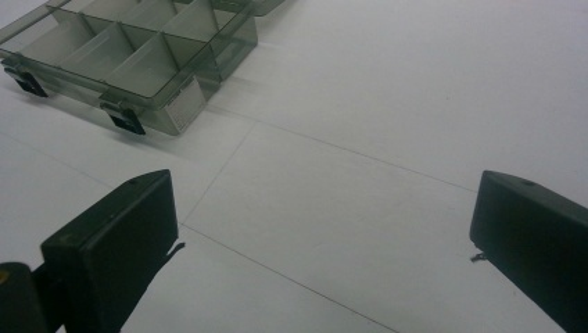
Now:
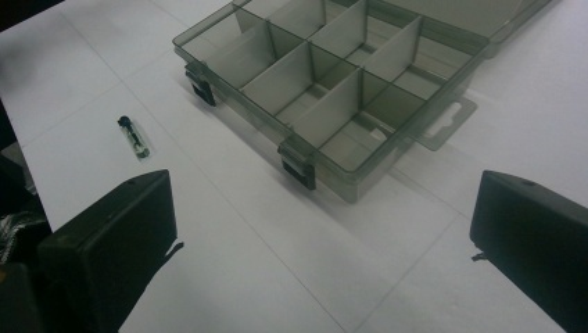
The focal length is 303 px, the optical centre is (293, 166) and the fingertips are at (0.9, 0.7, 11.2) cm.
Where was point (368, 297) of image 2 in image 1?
[194, 194]
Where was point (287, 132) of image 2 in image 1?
[104, 88]
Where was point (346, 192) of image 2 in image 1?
[165, 125]
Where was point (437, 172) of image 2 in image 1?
[241, 100]
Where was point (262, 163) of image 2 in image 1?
[99, 129]
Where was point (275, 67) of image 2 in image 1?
[89, 44]
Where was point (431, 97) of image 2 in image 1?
[211, 40]
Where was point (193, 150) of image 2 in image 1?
[29, 137]
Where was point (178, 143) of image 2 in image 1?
[11, 136]
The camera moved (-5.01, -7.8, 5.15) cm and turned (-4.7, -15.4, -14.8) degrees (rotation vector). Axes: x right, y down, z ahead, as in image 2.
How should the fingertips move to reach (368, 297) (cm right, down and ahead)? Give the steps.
Match in image 1: (194, 194)
Lens distortion: small
With the camera's turn undone = (194, 194) rotated by (4.7, 15.4, 14.8) degrees = (278, 154)
Parallax in y = 154 - 297 = -143 px
Pixels from centre = 154 - 166 = -12 px
Depth = (focal length * move down - pixels from centre * move ahead) / parallax = (303 * (-7.8) - (-12) * 5.15) / (-143) = (-2363.4 - (-61.8)) / (-143) = -2301.6 / (-143) = 16.1 cm
Right of the camera = (x - centre x) * depth / focal length = (368 - 293) * 16.1 / 303 = 4.0 cm
Down from the camera = (y - centre y) * depth / focal length = (297 - 166) * 16.1 / 303 = 7.0 cm
From the fingertips = (right, down, depth) - fingertips = (4.0, 7.0, 16.1) - (0.9, 0.7, 11.2) = (3.1, 6.3, 4.9) cm
Between the fingers? no
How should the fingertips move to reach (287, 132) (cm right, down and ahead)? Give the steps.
Match in image 1: (104, 88)
Lens distortion: small
With the camera's turn undone = (104, 88) rotated by (4.7, 15.4, 14.8) degrees = (225, 39)
Parallax in y = 39 - 132 = -93 px
Pixels from centre = 39 - 166 = -127 px
Depth = (focal length * move down - pixels from centre * move ahead) / parallax = (303 * (-7.8) - (-127) * 5.15) / (-93) = (-2363.4 - (-654.05)) / (-93) = -1709.35 / (-93) = 18.4 cm
Right of the camera = (x - centre x) * depth / focal length = (287 - 293) * 18.4 / 303 = -0.4 cm
Down from the camera = (y - centre y) * depth / focal length = (132 - 166) * 18.4 / 303 = -2.1 cm
From the fingertips = (right, down, depth) - fingertips = (-0.4, -2.1, 18.4) - (0.9, 0.7, 11.2) = (-1.3, -2.8, 7.2) cm
Between the fingers? no
